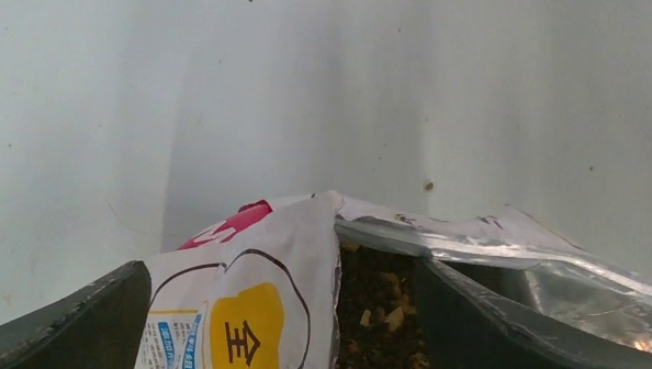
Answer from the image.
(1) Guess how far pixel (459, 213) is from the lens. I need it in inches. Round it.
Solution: 19
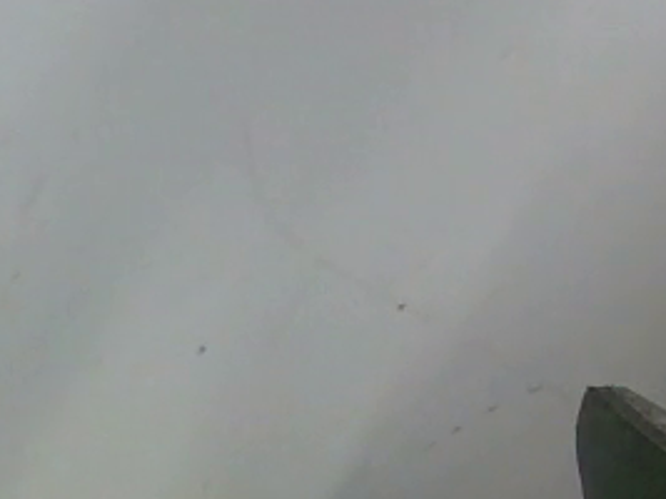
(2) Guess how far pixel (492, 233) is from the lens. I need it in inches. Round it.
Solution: 15
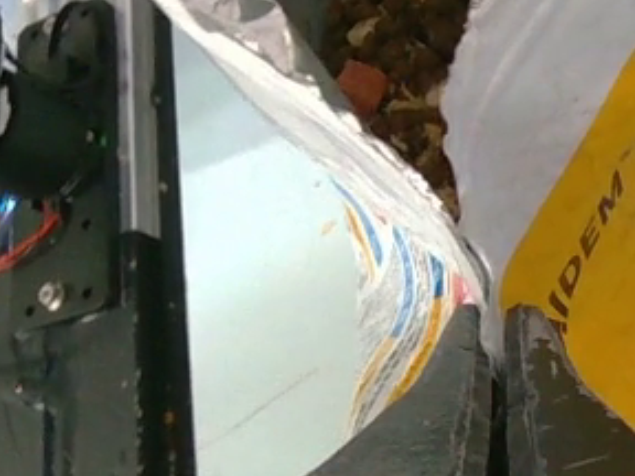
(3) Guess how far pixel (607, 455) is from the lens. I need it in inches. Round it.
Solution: 3
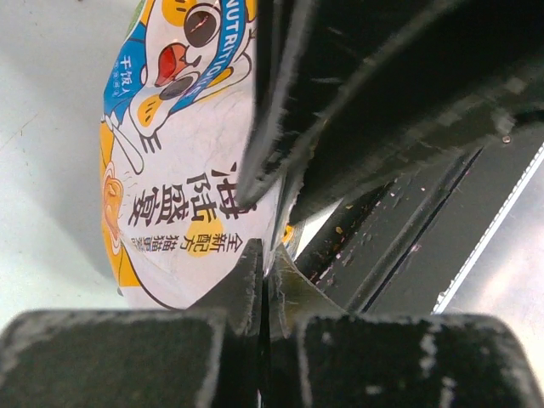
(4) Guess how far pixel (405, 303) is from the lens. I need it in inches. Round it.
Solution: 15
